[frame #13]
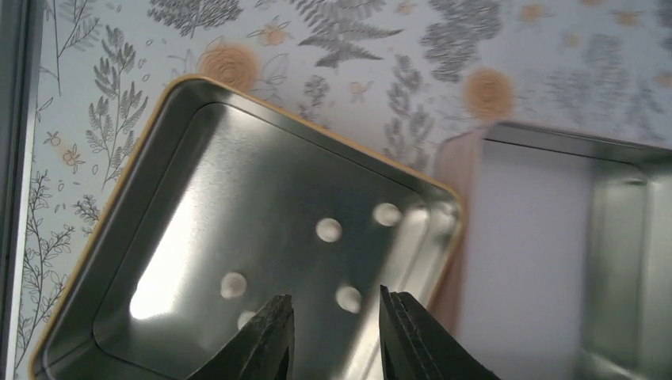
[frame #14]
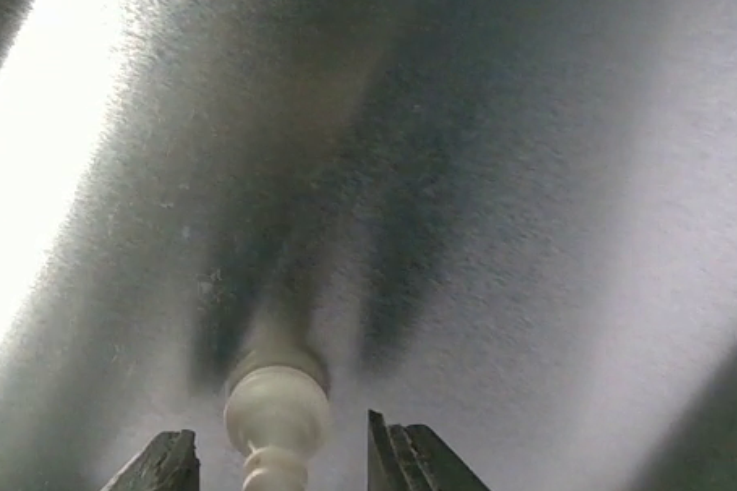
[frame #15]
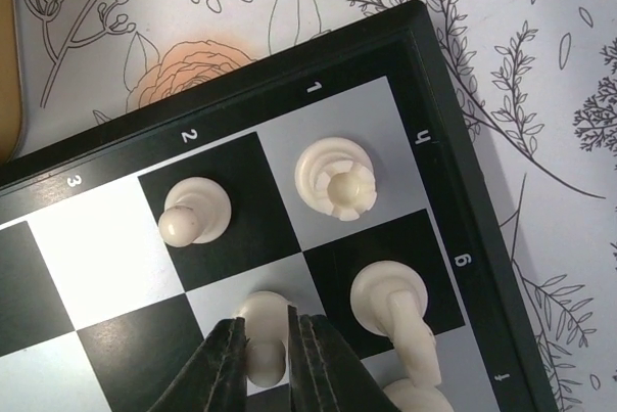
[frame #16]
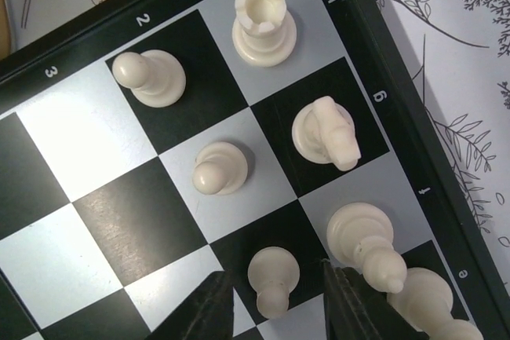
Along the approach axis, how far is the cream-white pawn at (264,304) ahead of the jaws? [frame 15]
1.3 cm or so.
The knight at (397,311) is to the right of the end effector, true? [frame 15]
Yes.
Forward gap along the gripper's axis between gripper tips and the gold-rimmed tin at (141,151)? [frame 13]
9.5 cm ahead.
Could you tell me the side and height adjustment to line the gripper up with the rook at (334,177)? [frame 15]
1.0 cm right and 3.9 cm up.
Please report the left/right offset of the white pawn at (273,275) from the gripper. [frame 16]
Estimate: 0.4 cm left.
